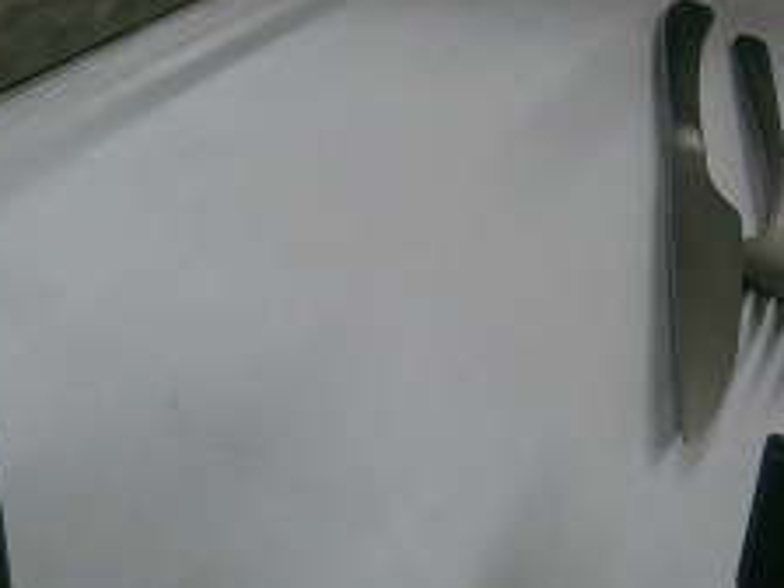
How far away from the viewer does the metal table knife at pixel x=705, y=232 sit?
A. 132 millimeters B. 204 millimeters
B

